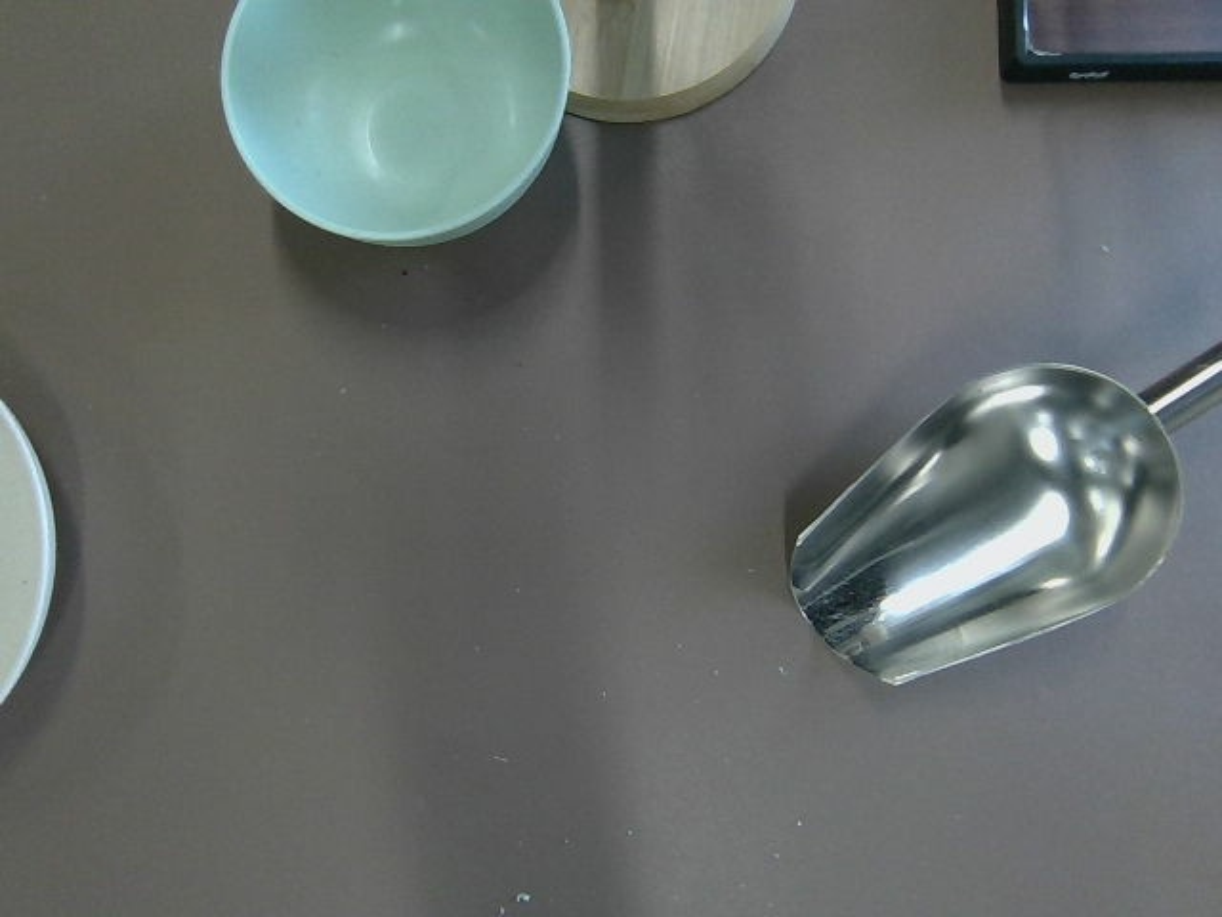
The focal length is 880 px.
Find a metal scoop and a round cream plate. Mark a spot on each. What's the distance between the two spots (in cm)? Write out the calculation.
Metal scoop: at (1024, 507), depth ≈ 34.6 cm
Round cream plate: at (27, 520), depth ≈ 37.6 cm
Offset across the image ≈ 41.1 cm
Depth offset = 37.6 - 34.6 = 3.0 cm
Total distance = sqrt(offset across the image^2 + depth offset^2) = sqrt(41.1^2 + 3.0^2) = 41.2 cm
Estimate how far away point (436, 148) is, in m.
0.382
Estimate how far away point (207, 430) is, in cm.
38.9
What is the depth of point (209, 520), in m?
0.387
